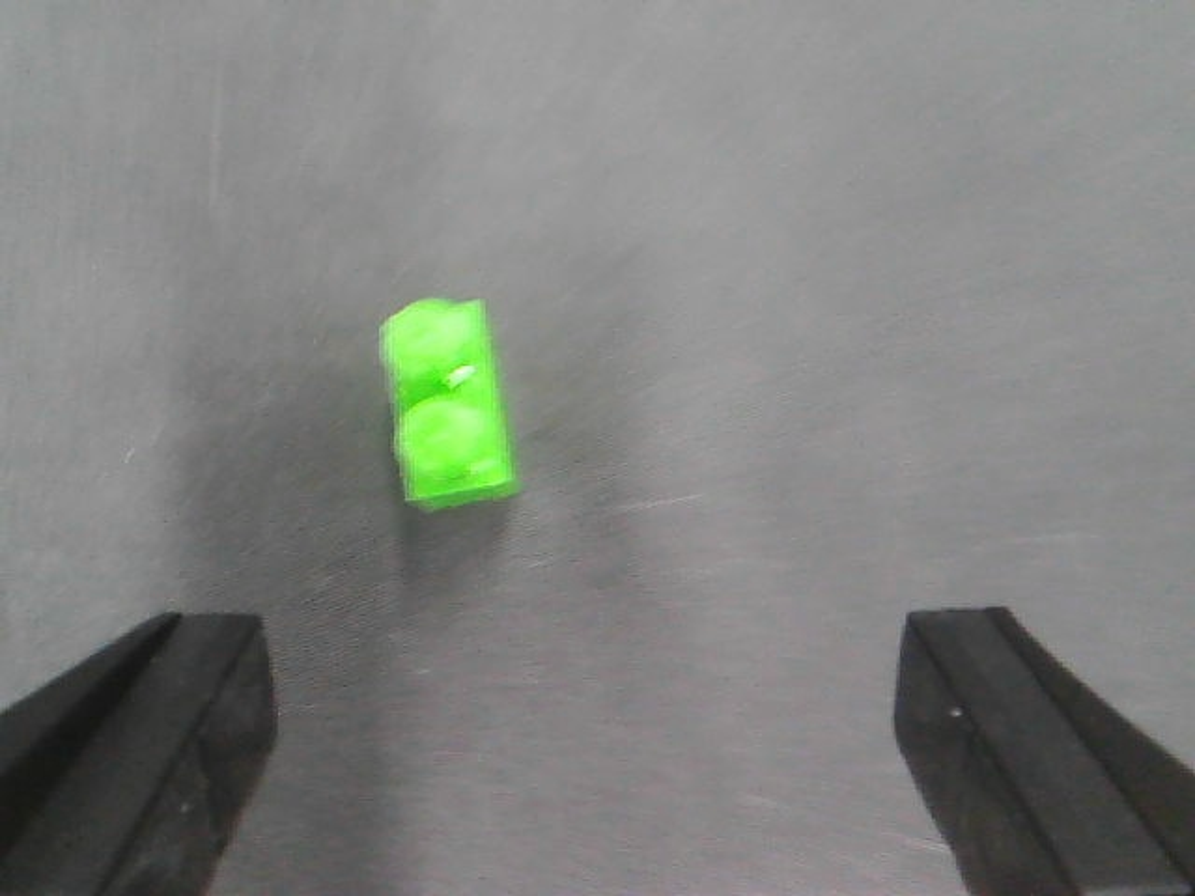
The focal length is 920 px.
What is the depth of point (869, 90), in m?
0.362
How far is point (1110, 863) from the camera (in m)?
0.073
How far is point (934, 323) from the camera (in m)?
0.340
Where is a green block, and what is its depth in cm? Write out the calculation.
Location: (454, 452)
Endpoints: (394, 410), (499, 391)
Apparent size = sqrt((499 - 394)**2 + (410 - 391)**2) = 107 px
Actual size ~ 3.7 cm
Distance = focal length * actual size / apparent size = 920 * 3.7 / 107 = 31.8 cm
